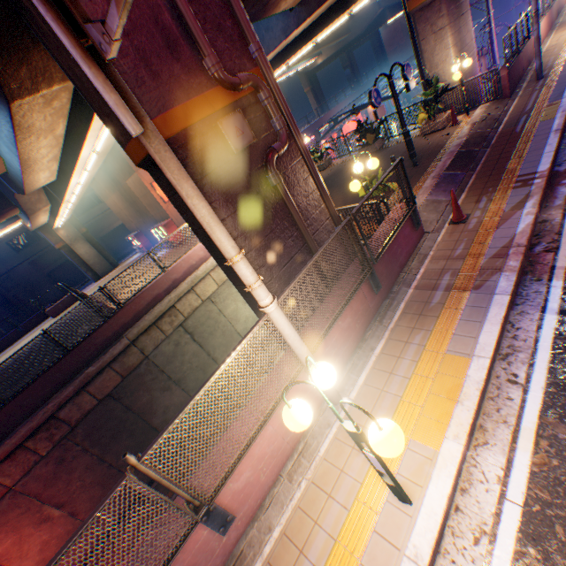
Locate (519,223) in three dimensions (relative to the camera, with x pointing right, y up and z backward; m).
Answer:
(5.03, 1.27, -6.02)

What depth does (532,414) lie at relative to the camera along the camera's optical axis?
3.60 meters

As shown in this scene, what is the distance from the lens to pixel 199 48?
461cm

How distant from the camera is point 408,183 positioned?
6.30 metres

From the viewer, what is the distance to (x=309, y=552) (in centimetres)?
348

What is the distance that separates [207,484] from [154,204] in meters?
22.1

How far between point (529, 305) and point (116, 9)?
635 centimetres

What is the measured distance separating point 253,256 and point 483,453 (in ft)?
15.3

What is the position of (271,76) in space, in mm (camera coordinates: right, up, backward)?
(-213, 3971, -5441)

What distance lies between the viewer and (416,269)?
6504mm

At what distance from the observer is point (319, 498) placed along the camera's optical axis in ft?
12.7

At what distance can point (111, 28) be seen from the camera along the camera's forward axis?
2.08 meters

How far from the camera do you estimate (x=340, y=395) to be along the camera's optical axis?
4.92m

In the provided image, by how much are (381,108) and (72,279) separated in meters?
45.7

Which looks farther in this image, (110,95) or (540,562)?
(540,562)

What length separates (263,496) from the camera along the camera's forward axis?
13.7 ft

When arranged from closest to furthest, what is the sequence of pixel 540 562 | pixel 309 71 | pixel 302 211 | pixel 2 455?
pixel 540 562 < pixel 302 211 < pixel 2 455 < pixel 309 71

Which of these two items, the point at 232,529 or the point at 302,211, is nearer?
the point at 232,529

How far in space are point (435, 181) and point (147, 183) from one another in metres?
18.9

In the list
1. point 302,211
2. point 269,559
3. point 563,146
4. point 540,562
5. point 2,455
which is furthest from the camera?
point 2,455

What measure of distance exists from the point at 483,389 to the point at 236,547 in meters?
4.06

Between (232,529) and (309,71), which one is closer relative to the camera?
(232,529)

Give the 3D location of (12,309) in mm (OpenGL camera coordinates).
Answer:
(-33862, -3381, -35469)
